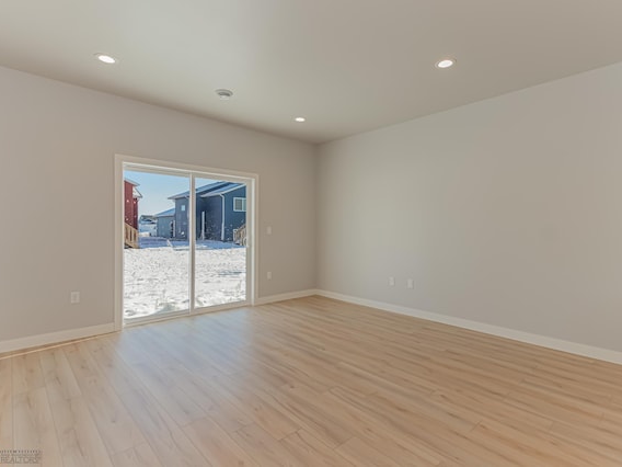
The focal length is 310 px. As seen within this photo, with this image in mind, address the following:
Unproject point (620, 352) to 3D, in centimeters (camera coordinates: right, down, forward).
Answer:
(294, 113, 284)

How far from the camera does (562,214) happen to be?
10.5ft

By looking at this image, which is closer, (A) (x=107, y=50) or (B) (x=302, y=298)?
(A) (x=107, y=50)

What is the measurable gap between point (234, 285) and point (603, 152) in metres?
4.96

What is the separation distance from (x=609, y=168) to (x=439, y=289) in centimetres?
224

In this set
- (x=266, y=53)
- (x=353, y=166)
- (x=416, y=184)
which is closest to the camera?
(x=266, y=53)

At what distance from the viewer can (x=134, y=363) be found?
2.99 m

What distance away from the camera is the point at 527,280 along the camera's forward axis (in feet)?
11.3

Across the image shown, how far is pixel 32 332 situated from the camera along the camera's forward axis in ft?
11.3

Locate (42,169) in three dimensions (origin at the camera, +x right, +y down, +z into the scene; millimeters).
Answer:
(-2881, -688, 3501)

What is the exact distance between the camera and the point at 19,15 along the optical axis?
8.01 ft

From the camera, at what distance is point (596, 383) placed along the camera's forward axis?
2.47m

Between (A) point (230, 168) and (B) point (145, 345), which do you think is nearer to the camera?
(B) point (145, 345)

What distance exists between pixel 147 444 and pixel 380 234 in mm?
3938

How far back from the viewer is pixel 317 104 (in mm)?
4024

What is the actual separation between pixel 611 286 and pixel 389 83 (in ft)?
9.92

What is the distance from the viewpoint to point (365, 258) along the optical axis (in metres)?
5.22

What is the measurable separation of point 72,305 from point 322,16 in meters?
3.93

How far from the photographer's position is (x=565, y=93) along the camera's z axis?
316cm

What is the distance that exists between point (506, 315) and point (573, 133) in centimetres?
210

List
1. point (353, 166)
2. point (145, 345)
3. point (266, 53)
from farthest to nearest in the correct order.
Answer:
point (353, 166) → point (145, 345) → point (266, 53)

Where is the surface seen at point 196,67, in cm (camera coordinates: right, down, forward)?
(-112, -164, 314)
